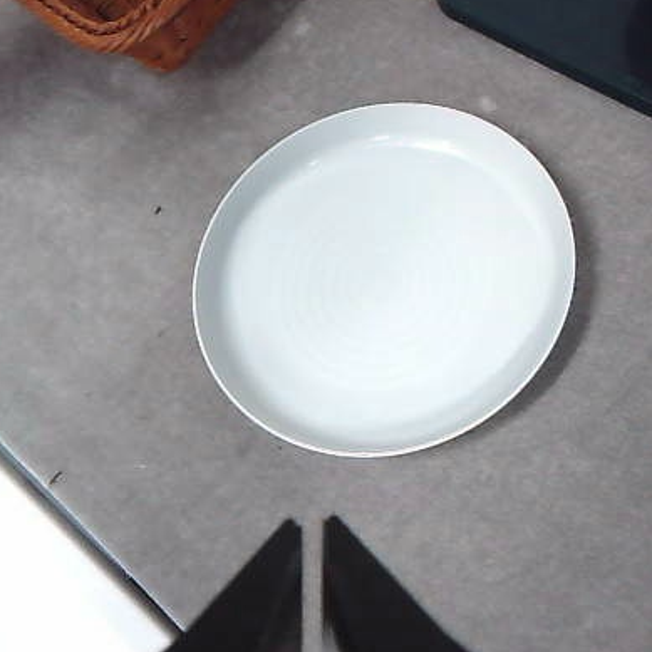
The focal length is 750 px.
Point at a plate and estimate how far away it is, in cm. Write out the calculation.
Location: (384, 277)
Opposite edges: (193, 279), (574, 279)
Apparent size = 574 − 193 = 381 px
Actual size ≈ 18.4 cm
Depth = focal length × actual size ÷ apparent size = 750 × 18.4 ÷ 381 = 36.2 cm
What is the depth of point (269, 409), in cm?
36.2
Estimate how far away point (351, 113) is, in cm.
39.2
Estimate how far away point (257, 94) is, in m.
0.44
